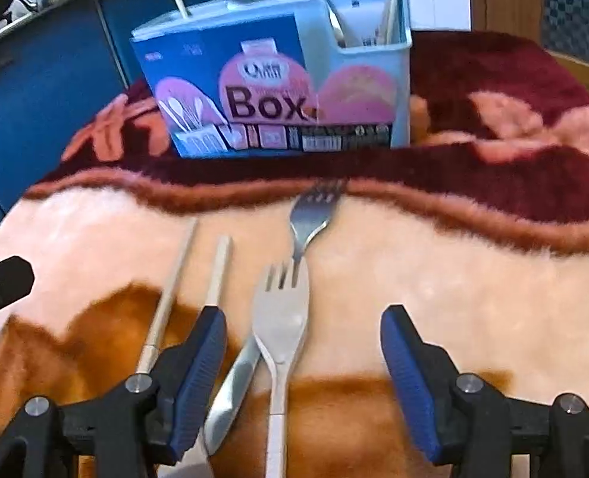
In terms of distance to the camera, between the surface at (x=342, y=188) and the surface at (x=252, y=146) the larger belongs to the surface at (x=252, y=146).
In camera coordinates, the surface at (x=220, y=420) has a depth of 130 mm.
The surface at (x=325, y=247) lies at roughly 184 mm from the camera.
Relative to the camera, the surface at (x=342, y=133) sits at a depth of 236 mm.
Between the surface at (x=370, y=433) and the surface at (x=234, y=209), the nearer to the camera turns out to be the surface at (x=370, y=433).
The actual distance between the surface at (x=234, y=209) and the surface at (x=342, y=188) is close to 66 mm.
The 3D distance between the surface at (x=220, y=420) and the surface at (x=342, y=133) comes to 188 mm.
